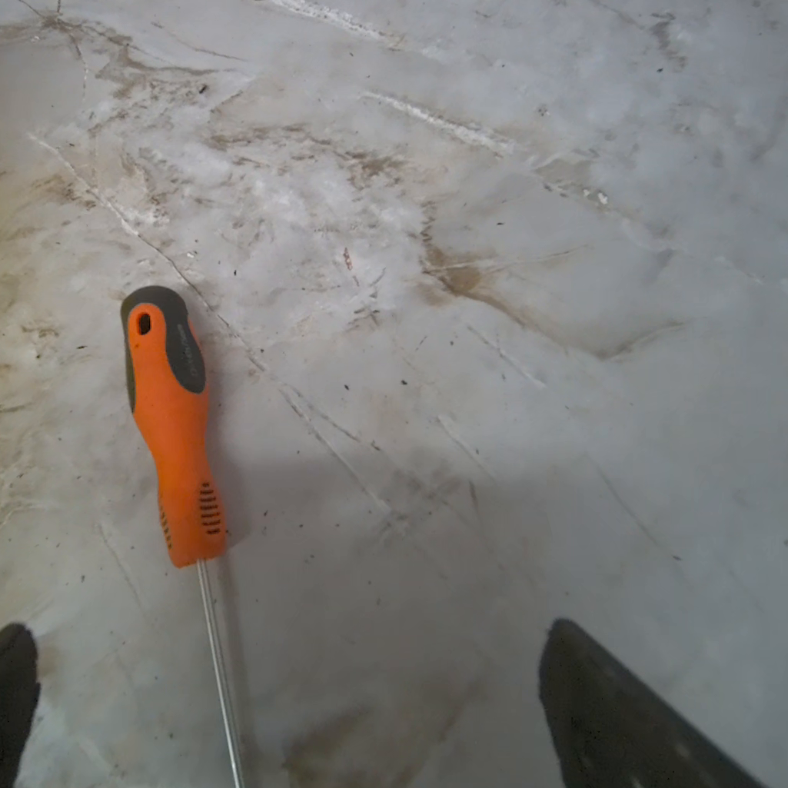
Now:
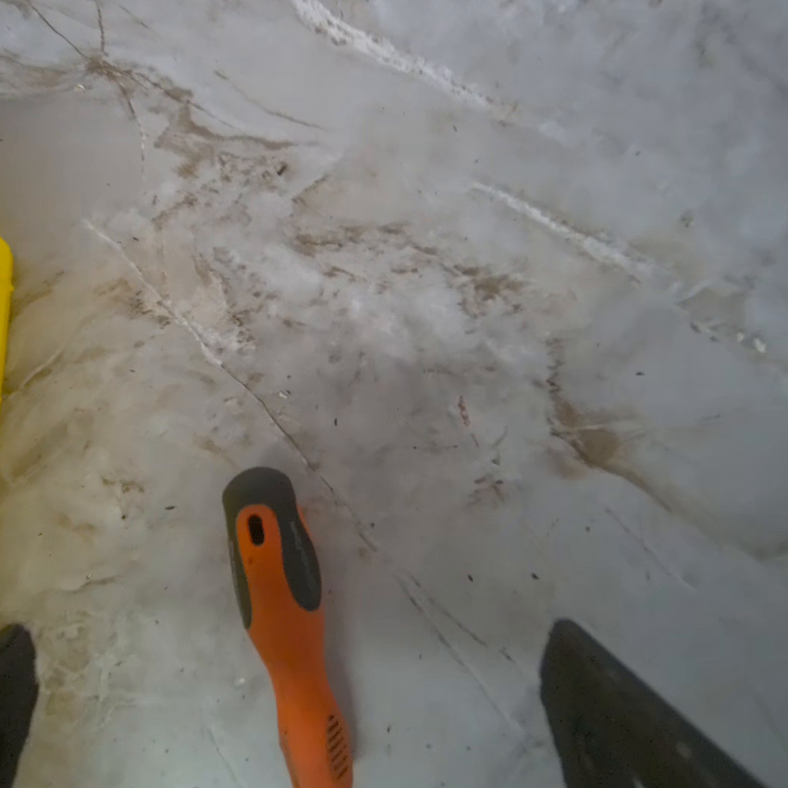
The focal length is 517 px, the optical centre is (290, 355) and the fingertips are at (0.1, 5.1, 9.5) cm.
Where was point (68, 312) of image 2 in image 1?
[6, 202]
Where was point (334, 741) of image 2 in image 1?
[208, 503]
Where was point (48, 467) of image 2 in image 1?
out of view
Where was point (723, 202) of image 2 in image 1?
[573, 97]
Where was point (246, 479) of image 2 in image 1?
[141, 293]
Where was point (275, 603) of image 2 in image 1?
[156, 381]
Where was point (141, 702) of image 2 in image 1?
[38, 506]
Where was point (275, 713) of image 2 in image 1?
[156, 487]
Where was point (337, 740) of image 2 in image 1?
[211, 504]
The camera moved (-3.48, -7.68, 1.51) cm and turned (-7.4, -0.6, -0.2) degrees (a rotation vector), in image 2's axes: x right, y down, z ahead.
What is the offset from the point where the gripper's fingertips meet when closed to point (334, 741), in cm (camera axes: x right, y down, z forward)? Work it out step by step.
Same point in image 1: (208, 503)
Lens distortion: small
With the camera's turn undone = (208, 503) rotated by (7.4, 0.6, 0.2) degrees = (215, 433)
Parallax in y = 433 - 741 = -308 px
Pixels from centre = 433 - 355 = 78 px
Depth = (focal length * move down - pixels from centre * move ahead) / parallax = (517 * (-7.68) - 78 * 1.51) / (-308) = (-3970.56 - 117.78) / (-308) = -4088.34 / (-308) = 13.3 cm
Right of the camera: about 1.1 cm
Down from the camera: about 9.3 cm
From the fingertips = (right, down, depth) - fingertips = (1.1, 9.3, 13.3) - (0.1, 5.1, 9.5) = (1.0, 4.2, 3.8) cm
Is that point where the fingertips would close? no
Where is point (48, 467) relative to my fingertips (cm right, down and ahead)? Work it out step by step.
Same point in image 1: out of view, so can't triangulate
Depth by eye: about 18.7 cm
Right of the camera: about -8.8 cm
Down from the camera: about 3.8 cm
From the fingertips = (right, down, depth) - fingertips = (-8.8, 3.8, 18.7) - (0.1, 5.1, 9.5) = (-8.9, -1.3, 9.2) cm
Is that point where the fingertips would close? no
